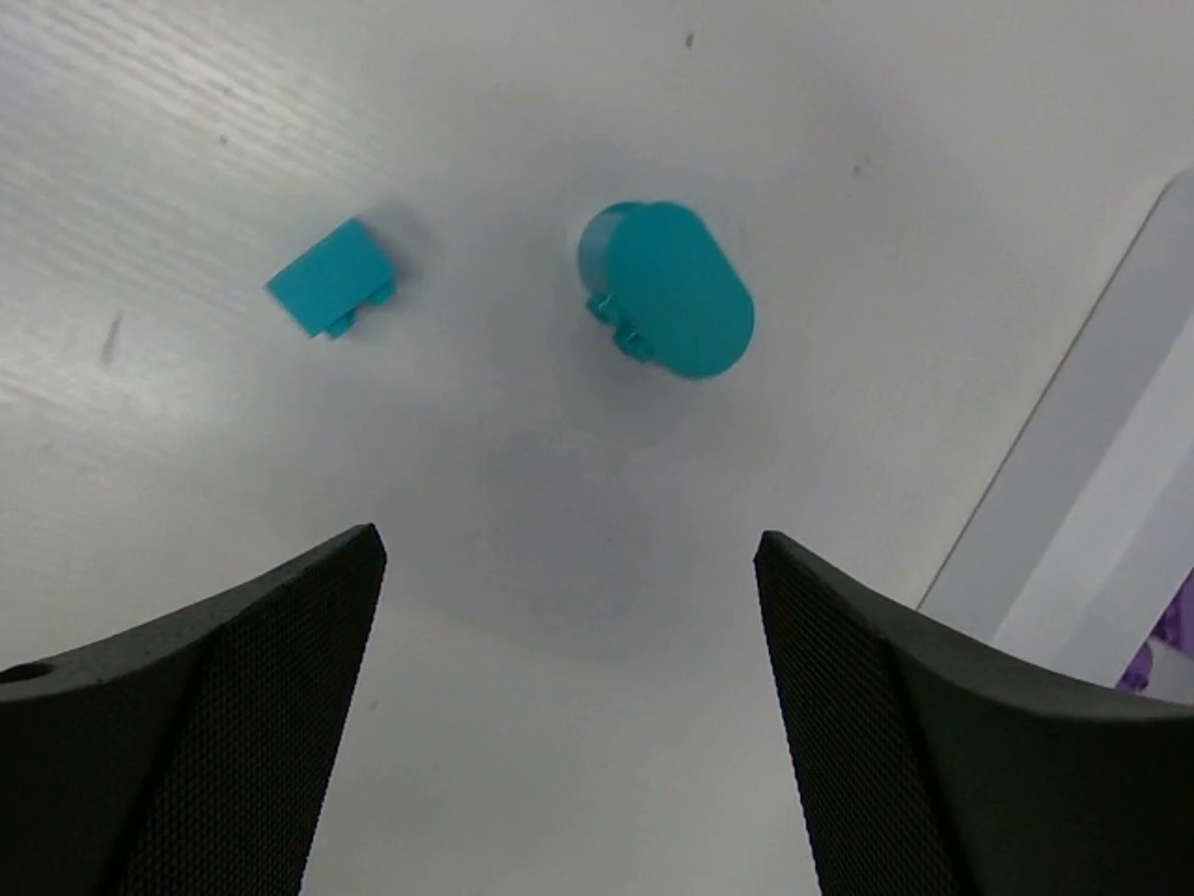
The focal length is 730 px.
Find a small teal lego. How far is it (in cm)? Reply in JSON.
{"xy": [346, 271], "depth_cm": 20.5}
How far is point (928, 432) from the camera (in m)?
0.317
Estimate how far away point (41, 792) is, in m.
0.060
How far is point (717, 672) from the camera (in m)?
0.326
